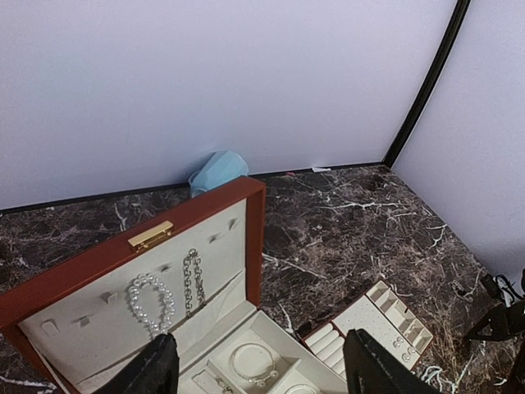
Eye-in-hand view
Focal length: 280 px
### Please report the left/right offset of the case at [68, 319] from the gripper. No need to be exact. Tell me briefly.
5 inches left to line up with the case at [68, 319].

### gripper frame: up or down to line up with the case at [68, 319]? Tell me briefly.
It's down.

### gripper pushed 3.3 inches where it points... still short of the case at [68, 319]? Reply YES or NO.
NO

